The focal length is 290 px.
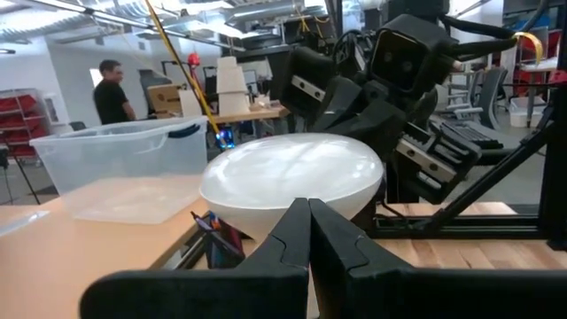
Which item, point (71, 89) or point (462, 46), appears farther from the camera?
point (71, 89)

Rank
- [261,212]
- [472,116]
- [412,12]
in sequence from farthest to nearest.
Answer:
1. [472,116]
2. [412,12]
3. [261,212]

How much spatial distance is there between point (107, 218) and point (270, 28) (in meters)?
5.497

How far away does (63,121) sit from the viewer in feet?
16.071

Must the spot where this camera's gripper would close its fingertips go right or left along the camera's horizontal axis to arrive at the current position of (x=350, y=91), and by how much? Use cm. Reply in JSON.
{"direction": "right", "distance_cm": 4.5}

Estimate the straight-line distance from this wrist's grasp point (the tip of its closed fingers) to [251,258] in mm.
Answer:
50

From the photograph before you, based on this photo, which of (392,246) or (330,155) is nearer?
(330,155)

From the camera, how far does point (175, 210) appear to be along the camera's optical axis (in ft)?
2.739

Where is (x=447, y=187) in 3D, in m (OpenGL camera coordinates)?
(0.131, -0.020, -0.231)

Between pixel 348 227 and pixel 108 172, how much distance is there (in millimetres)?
837

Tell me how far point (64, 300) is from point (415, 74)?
2.169 feet

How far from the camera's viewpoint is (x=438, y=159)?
0.761 ft

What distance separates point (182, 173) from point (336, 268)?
83.3cm

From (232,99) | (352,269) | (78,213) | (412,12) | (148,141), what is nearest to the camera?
(352,269)

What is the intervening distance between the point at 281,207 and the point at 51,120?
20.425 feet

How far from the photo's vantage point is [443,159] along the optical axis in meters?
0.232

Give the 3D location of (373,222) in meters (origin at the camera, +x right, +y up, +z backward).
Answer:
(0.197, -0.136, -0.645)

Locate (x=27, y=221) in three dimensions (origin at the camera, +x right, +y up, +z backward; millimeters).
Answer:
(-825, -188, -908)

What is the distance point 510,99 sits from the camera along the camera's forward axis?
4402mm

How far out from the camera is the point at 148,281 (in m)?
0.035

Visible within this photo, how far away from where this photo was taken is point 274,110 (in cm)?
239.0

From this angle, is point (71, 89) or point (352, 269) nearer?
point (352, 269)

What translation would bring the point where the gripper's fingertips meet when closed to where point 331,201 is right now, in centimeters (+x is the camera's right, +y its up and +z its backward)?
(1.0, 0.2, -1.3)

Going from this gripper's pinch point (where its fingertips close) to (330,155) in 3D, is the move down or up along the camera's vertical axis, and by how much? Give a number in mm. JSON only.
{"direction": "up", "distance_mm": 23}

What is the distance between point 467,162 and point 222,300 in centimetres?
23.9

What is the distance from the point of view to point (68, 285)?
552mm

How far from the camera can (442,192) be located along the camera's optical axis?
23.6 cm
